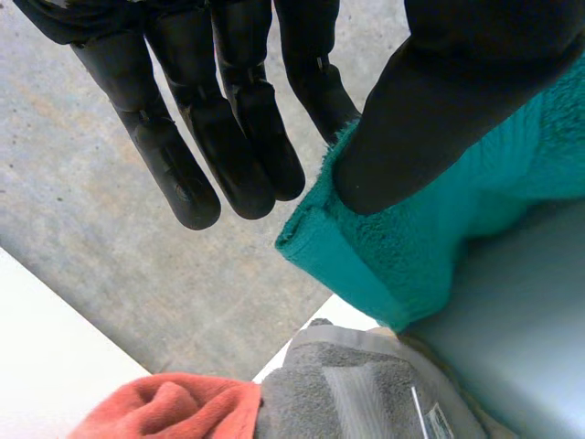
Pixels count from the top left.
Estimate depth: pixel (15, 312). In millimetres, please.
Around 555 mm.
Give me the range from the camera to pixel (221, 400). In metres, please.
It's 0.34 m away.
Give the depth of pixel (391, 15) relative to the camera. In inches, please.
That's 26 in.
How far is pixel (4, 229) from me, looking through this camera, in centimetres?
Roughly 60 cm.
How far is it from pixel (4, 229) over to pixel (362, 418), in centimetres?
About 65 cm apart.
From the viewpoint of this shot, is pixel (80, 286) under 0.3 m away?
No.
